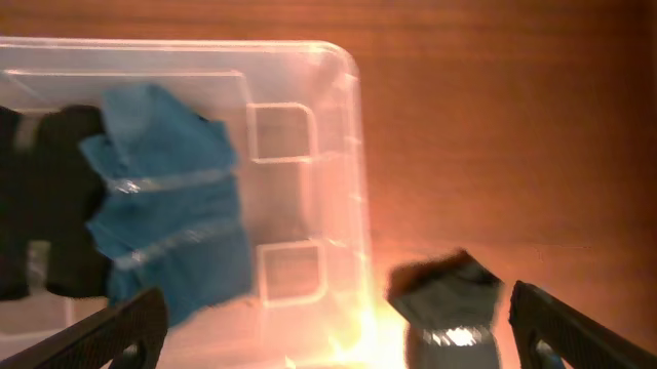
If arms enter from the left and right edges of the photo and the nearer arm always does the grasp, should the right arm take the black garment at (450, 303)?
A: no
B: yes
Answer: B
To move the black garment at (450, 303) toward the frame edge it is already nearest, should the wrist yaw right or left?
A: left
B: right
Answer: A
